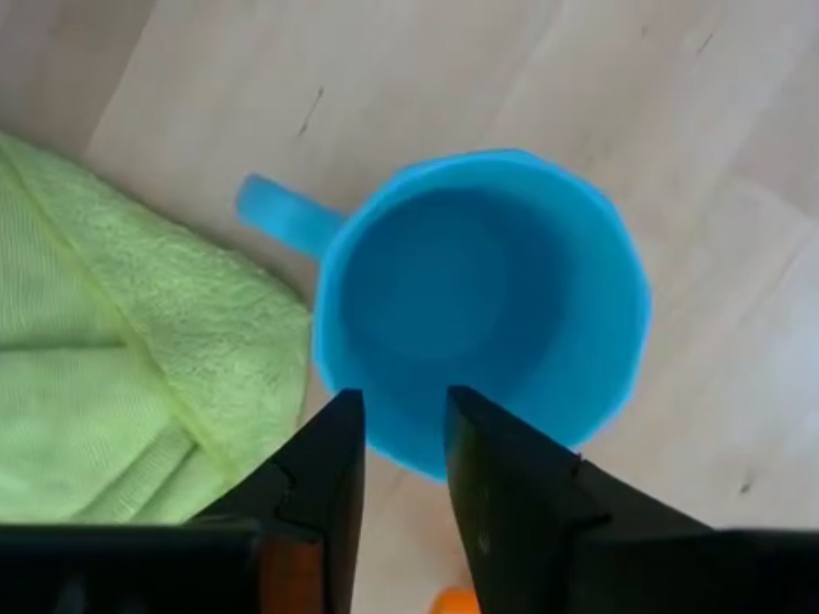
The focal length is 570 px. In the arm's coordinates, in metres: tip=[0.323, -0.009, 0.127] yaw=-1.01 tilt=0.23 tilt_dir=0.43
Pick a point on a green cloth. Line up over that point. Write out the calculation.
Green cloth: pixel (74, 363)
Spot straight below the gripper: (359, 332)
Gap right in the picture ≈ -0.112 m
Gap up in the picture ≈ -0.011 m
Picture right, in the arm's axes = (cos(yaw), sin(yaw)) = (cos(-1.01), sin(-1.01)) = (0.532, -0.847)
Picture up, in the arm's axes = (-sin(yaw), cos(yaw)) = (0.847, 0.532)
Move = gap right × picture right + gap up × picture up = -0.112 × (0.532, -0.847) + (-0.011) × (0.847, 0.532) = (-0.069, 0.089) m
Goal = tip + move = (0.323, -0.009) + (-0.069, 0.089) = (0.254, 0.080) m
Distance to move = √((-0.069)² + 0.089²) = 0.113 m
Lined up already (within 0.02 m)? 0.113 ≥ 0.02, so no
